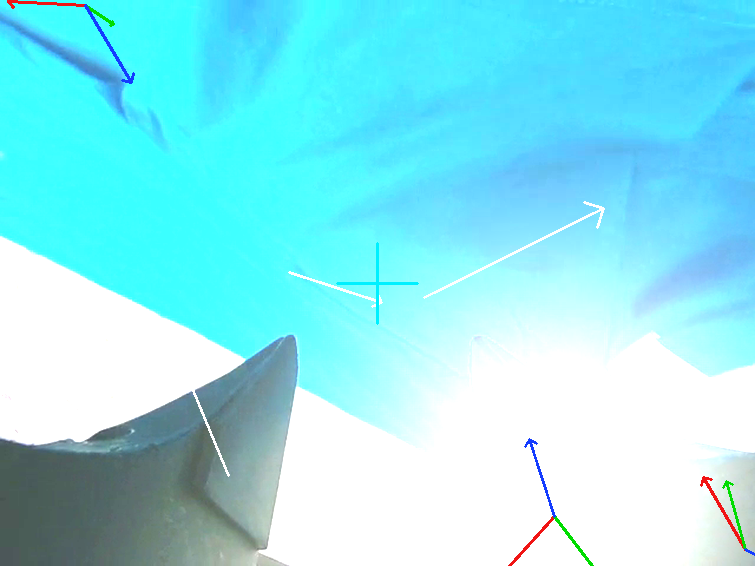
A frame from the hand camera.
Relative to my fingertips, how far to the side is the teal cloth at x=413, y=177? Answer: 1.0 centimetres to the right
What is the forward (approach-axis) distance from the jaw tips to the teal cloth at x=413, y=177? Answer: approx. 4.3 centimetres
